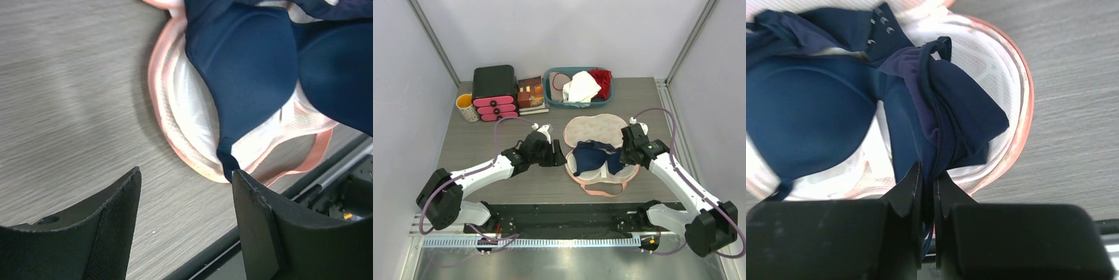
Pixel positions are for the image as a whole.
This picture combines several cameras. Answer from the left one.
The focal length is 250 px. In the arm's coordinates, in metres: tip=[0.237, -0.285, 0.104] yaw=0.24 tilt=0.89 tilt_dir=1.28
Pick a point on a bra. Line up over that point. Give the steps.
Bra: pixel (244, 58)
Where the gripper would land: (135, 150)
Gap right in the image ≈ 0.092 m
Gap up in the image ≈ 0.084 m
Image right, in the arm's axes = (cos(yaw), sin(yaw)) = (cos(0.24), sin(0.24)) = (0.971, 0.238)
Image up, in the arm's axes = (-sin(yaw), cos(yaw)) = (-0.238, 0.971)
Move = gap right × image right + gap up × image up = 0.092 × (0.971, 0.238) + 0.084 × (-0.238, 0.971) = (0.069, 0.103) m
New position = tip + move = (0.237, -0.285) + (0.069, 0.103) = (0.306, -0.182) m
Length of the move = √(0.069² + 0.103²) = 0.124 m
Lined up already (within 0.02 m)? 0.124 ≥ 0.02, so no
